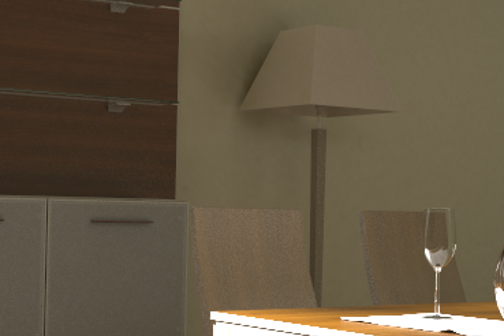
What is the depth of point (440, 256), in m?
2.52
